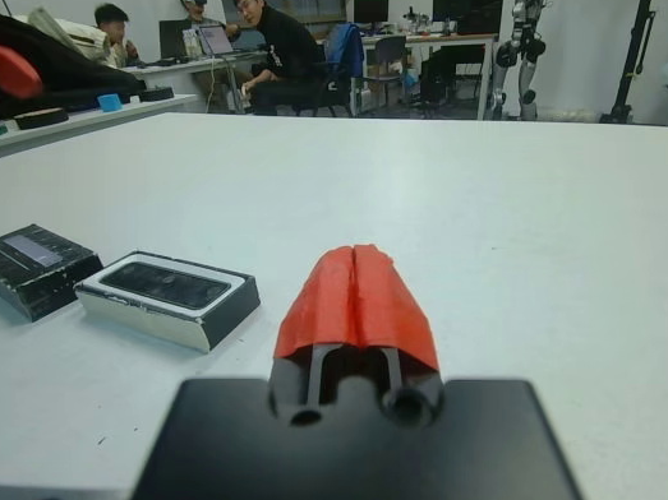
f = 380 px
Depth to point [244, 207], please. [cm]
Approx. 40.4 cm.
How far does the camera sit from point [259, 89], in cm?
Approx. 270.0 cm.
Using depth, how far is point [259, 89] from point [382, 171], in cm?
Approx. 248.5 cm.
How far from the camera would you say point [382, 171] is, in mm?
Approx. 478 mm.
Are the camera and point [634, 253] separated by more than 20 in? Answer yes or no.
No.
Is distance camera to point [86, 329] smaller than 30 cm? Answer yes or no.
Yes.
